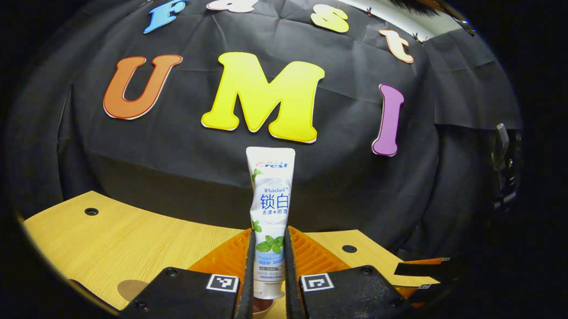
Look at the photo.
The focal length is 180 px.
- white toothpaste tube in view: Yes.
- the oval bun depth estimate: Not in frame.
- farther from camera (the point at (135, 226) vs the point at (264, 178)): The point at (135, 226).
